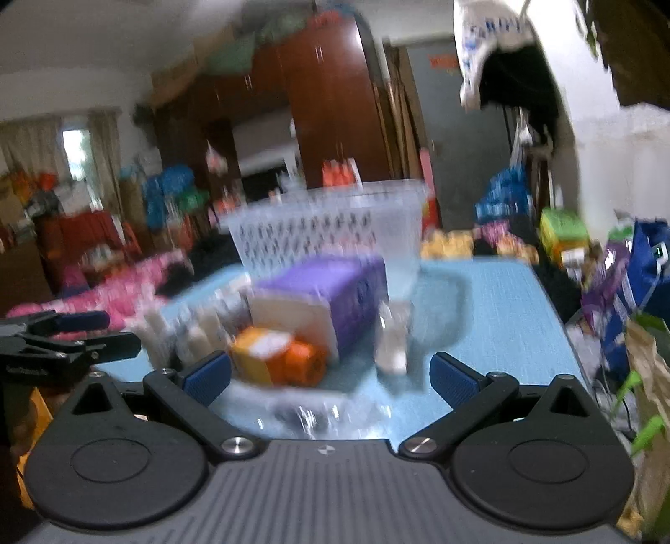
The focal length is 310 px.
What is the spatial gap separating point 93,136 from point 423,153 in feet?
12.07

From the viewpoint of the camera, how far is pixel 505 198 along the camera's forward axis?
141.2 cm

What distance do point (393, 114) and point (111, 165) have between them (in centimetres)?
321.1

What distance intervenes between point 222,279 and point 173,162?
3389 mm

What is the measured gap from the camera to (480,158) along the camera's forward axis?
7.664ft

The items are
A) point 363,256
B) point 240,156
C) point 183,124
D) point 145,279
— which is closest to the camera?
point 363,256

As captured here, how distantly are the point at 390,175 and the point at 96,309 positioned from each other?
223.7 cm

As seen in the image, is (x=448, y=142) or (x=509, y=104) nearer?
(x=509, y=104)

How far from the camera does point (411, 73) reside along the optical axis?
2.24 metres

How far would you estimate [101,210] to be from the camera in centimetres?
250.4

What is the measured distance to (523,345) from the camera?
0.793 feet

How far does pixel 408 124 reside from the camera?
8.166 ft

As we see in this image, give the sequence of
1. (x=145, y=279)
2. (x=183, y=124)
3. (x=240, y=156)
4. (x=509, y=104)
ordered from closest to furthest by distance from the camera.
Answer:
(x=509, y=104) → (x=145, y=279) → (x=183, y=124) → (x=240, y=156)

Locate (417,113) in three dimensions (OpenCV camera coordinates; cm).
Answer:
(74.2, -149.1, 242.6)

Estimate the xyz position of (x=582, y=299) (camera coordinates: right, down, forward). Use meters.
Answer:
(0.729, 0.052, 0.705)

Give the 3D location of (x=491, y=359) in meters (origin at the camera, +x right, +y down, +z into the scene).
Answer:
(0.135, 0.066, 0.237)

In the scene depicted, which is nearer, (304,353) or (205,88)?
(304,353)

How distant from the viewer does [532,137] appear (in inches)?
43.81

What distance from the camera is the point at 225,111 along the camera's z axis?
2690mm

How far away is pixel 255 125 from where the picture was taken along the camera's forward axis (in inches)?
122.81

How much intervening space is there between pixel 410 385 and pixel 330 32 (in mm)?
2847

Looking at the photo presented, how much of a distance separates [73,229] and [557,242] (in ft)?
11.51

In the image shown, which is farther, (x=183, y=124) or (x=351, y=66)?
(x=183, y=124)
